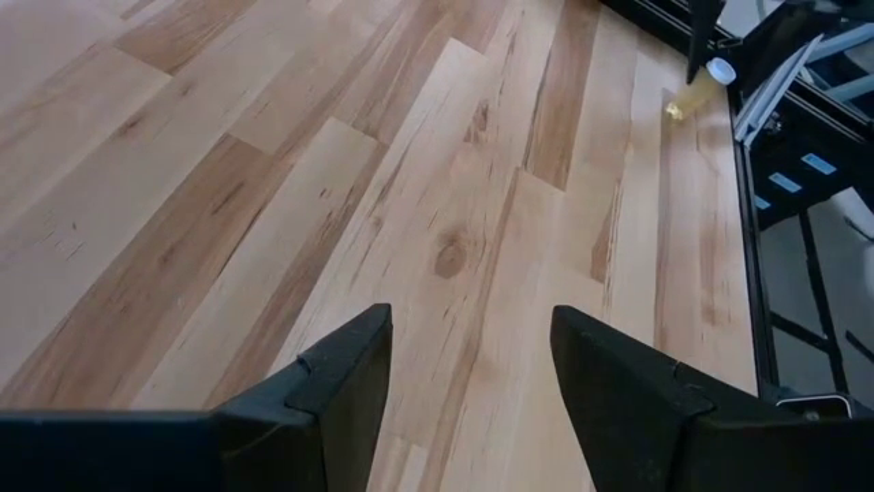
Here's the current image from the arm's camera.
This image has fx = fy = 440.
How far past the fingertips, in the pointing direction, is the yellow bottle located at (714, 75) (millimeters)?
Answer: Roughly 337mm
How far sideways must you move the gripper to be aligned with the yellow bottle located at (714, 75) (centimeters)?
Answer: 24.1cm right
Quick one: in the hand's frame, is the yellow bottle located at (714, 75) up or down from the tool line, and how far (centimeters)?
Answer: 6.8cm up
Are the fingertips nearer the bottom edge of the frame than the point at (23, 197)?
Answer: Yes
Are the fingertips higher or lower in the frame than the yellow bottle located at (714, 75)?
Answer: Lower
